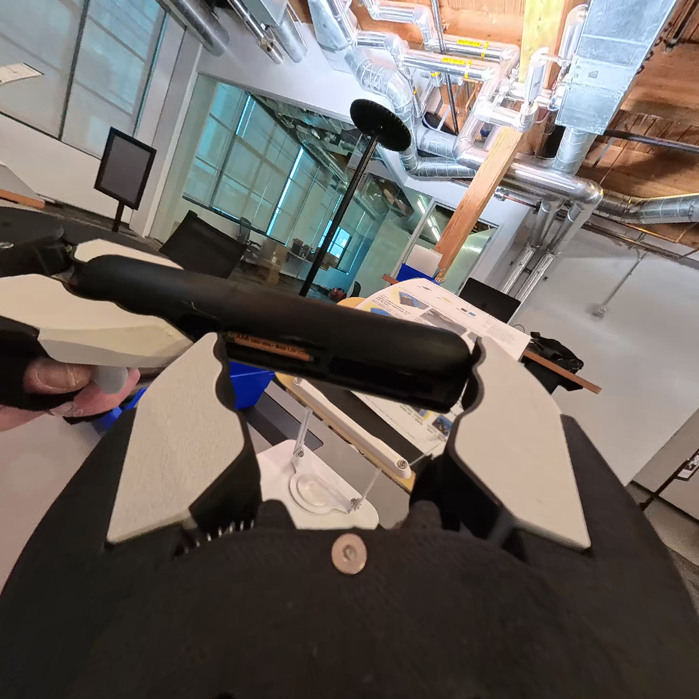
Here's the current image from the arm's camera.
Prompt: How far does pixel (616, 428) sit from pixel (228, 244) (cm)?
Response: 474 cm

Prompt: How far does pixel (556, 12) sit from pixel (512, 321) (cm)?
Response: 305 cm

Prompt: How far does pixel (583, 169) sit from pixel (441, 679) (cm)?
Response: 436 cm

